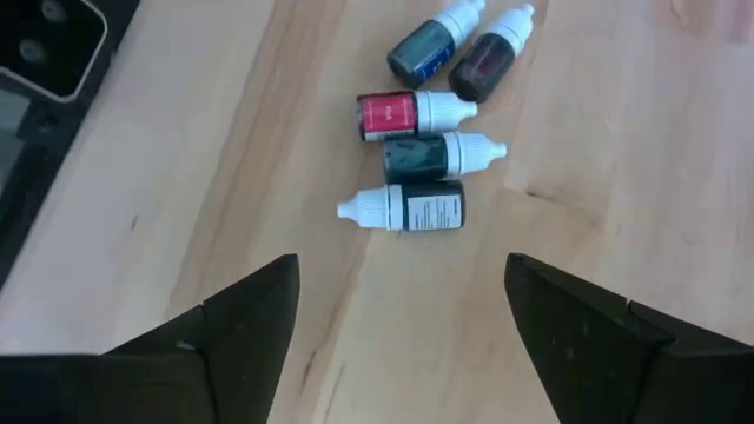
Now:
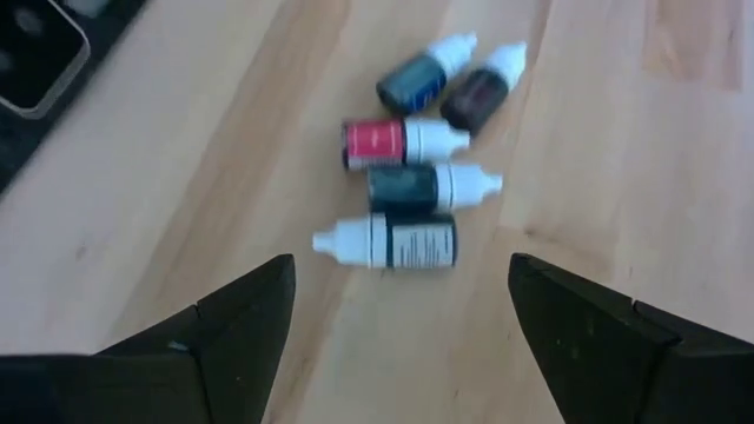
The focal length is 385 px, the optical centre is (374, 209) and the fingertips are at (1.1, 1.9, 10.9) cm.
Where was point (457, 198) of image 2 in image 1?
[465, 165]
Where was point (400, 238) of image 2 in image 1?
[414, 207]
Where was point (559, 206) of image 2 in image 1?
[560, 166]
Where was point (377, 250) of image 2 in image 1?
[395, 217]
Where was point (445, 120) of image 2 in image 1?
[453, 93]
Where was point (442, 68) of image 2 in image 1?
[450, 35]
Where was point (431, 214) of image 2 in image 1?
[442, 181]
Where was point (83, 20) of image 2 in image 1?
out of view
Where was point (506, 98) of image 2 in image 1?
[512, 61]
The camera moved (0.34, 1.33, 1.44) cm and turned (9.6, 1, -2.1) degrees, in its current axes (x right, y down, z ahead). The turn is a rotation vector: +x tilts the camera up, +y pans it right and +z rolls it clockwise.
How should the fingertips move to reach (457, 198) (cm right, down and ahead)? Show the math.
In image 1: (465, 165)
Lens distortion: small
With the camera's turn undone = (465, 165) rotated by (-9.6, -1, 2.1) degrees = (458, 233)
Parallax in y = 233 - 198 = 35 px
Pixels from centre = 233 - 209 = 24 px
Depth = (focal length * move down - pixels from centre * move ahead) / parallax = (385 * 1.33 - 24 * 1.44) / 35 = (512.05 - 34.56) / 35 = 477.49 / 35 = 13.6 cm
Right of the camera = (x - centre x) * depth / focal length = (457 - 374) * 13.6 / 385 = 2.9 cm
Down from the camera = (y - centre y) * depth / focal length = (198 - 209) * 13.6 / 385 = -0.4 cm
From the fingertips = (right, down, depth) - fingertips = (2.9, -0.4, 13.6) - (1.1, 1.9, 10.9) = (1.8, -2.3, 2.7) cm
Between the fingers? no
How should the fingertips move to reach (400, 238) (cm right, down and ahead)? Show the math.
In image 1: (414, 207)
Lens distortion: small
With the camera's turn undone = (414, 207) rotated by (-9.6, -1, 2.1) degrees = (407, 273)
Parallax in y = 273 - 238 = 35 px
Pixels from centre = 273 - 209 = 64 px
Depth = (focal length * move down - pixels from centre * move ahead) / parallax = (385 * 1.33 - 64 * 1.44) / 35 = (512.05 - 92.16) / 35 = 419.89 / 35 = 12.0 cm
Right of the camera = (x - centre x) * depth / focal length = (400 - 374) * 12.0 / 385 = 0.8 cm
Down from the camera = (y - centre y) * depth / focal length = (238 - 209) * 12.0 / 385 = 0.9 cm
From the fingertips = (right, down, depth) - fingertips = (0.8, 0.9, 12.0) - (1.1, 1.9, 10.9) = (-0.3, -1.0, 1.1) cm
Between the fingers? maybe
